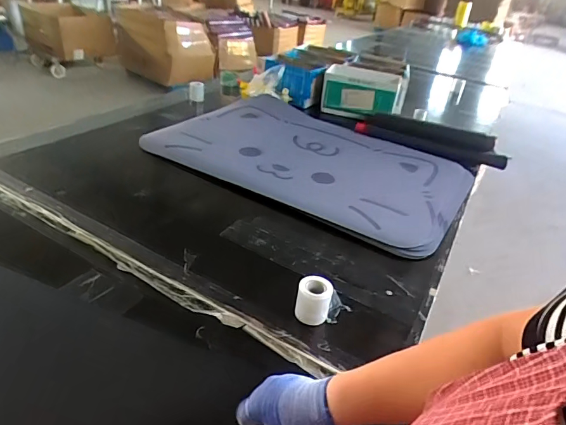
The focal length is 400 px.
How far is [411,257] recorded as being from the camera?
91.3cm

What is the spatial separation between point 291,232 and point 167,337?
1.315 ft

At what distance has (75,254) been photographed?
2.611ft

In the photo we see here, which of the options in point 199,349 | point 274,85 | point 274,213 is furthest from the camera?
point 274,85

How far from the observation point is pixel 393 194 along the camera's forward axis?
1094 mm

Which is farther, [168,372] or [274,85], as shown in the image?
[274,85]

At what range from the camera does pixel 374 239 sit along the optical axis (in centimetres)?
93.6

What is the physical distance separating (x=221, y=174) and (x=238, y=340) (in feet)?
2.046

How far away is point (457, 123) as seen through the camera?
2.312m

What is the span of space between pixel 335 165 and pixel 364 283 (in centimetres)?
52.1

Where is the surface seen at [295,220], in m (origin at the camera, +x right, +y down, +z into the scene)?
(0.030, 0.020, 1.003)

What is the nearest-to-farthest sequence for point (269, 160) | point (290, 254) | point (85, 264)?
point (85, 264)
point (290, 254)
point (269, 160)

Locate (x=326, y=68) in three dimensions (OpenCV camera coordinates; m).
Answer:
(0.205, -0.675, 1.863)

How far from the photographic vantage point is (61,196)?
0.987 m

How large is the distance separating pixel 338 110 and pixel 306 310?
1.354 meters

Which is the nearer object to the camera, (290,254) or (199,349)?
(199,349)

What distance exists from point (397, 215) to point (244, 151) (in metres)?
0.538

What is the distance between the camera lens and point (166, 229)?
2.779 ft

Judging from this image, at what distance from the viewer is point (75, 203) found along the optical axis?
982 mm

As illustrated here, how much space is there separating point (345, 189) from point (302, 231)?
0.221m

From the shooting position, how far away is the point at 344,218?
3.452 feet

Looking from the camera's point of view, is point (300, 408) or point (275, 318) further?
point (275, 318)

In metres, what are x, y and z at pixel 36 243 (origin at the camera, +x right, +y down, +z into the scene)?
(-0.518, 0.065, 0.836)
